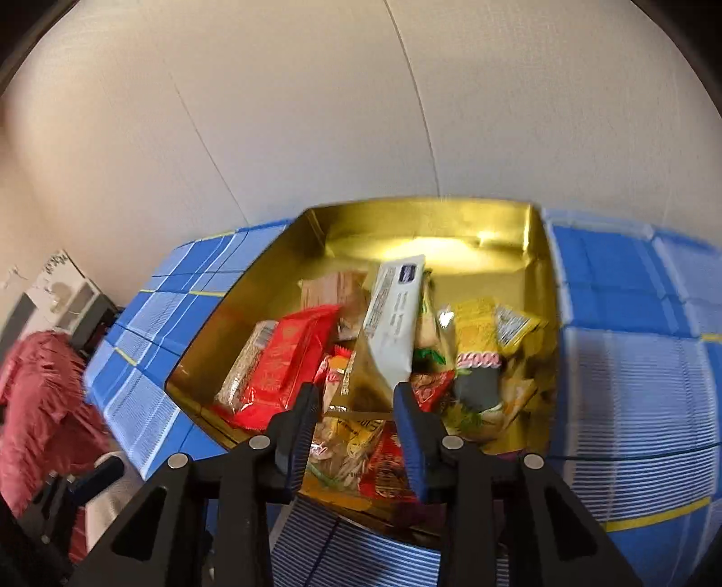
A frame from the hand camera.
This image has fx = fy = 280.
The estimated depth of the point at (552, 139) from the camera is two hundred sixty millimetres.
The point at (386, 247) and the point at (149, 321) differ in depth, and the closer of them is the point at (386, 247).
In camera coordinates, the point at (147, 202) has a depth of five hundred eighty millimetres.
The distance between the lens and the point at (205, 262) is five hundred eighteen millimetres.
